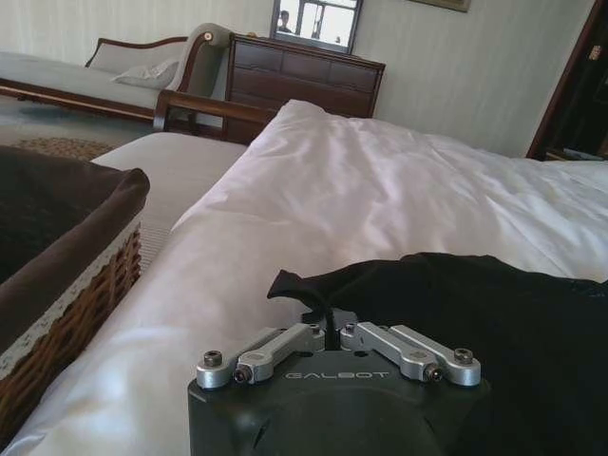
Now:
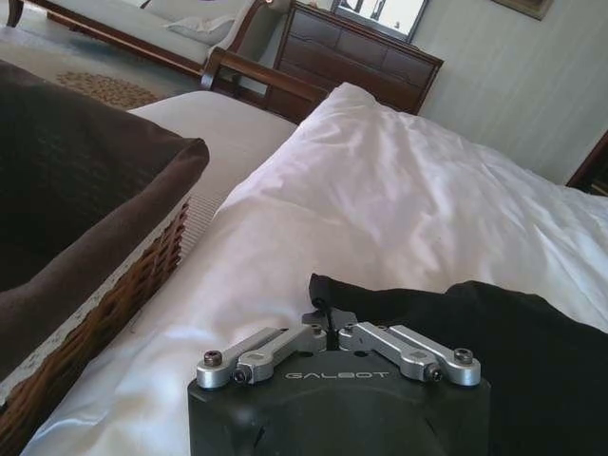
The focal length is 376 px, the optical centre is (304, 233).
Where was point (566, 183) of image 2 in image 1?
[525, 155]
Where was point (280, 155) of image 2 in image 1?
[227, 174]
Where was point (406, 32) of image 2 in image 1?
[346, 45]
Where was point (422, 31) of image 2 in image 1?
[360, 41]
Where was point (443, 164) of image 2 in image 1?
[392, 157]
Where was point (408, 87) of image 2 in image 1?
[357, 95]
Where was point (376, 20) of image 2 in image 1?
[317, 38]
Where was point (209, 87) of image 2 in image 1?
[162, 129]
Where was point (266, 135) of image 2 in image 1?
[223, 162]
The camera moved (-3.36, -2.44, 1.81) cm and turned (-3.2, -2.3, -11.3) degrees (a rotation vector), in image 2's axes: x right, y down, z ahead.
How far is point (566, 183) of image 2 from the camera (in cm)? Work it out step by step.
Same point in image 1: (525, 155)
Lens distortion: small
With the camera's turn undone = (525, 155) rotated by (3.2, 2.3, 11.3) degrees = (562, 179)
Disparity in x = 562 − 566 = -4 px, too small to triangulate
Depth ≈ 324.7 cm
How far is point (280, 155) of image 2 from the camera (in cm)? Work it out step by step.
Same point in image 1: (227, 174)
Lens distortion: small
With the camera's turn undone = (227, 174) rotated by (3.2, 2.3, 11.3) degrees = (257, 140)
Disparity in x = 257 − 280 = -23 px
Pixels from centre = 257 − 304 = -47 px
Depth = (focal length × move right − pixels from centre × move ahead) ÷ disparity = (376 × (-3.36) − (-47) × 1.81) ÷ (-23) = (-1263.36 − (-85.07)) ÷ (-23) = -1178.29 ÷ (-23) = 51.2 cm
